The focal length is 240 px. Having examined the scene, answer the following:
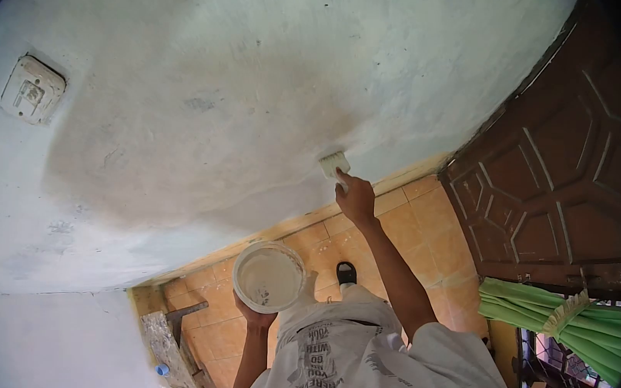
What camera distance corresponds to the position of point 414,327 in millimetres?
369

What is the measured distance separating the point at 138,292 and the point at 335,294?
57.76 inches

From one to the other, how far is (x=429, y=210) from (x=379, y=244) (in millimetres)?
1163

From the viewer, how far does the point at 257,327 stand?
19.67 inches

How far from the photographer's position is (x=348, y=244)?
149.1 cm

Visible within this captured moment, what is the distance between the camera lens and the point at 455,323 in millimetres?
1199

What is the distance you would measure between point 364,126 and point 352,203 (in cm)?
19.1

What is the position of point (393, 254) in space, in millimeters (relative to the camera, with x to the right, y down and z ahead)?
(174, 121, 458)

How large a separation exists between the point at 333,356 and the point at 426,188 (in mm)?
1430

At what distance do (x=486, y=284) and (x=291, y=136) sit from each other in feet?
4.775

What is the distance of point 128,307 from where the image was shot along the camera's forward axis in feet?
3.693

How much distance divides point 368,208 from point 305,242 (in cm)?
107.1

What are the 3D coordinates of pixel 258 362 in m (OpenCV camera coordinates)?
(-0.117, 0.389, 0.438)

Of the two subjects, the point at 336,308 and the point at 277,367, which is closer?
the point at 277,367

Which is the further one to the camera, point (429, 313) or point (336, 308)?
point (336, 308)

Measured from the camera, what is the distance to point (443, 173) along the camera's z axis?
144.8 cm

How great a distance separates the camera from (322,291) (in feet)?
4.782

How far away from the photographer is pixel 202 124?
325 millimetres

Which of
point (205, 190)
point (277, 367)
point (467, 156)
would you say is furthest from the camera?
point (467, 156)

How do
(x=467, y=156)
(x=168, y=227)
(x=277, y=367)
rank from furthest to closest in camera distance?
(x=467, y=156) → (x=168, y=227) → (x=277, y=367)

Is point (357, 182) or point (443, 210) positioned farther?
point (443, 210)

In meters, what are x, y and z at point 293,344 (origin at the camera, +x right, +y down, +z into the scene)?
(-0.031, 0.305, 0.412)

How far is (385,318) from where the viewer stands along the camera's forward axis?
1.605ft
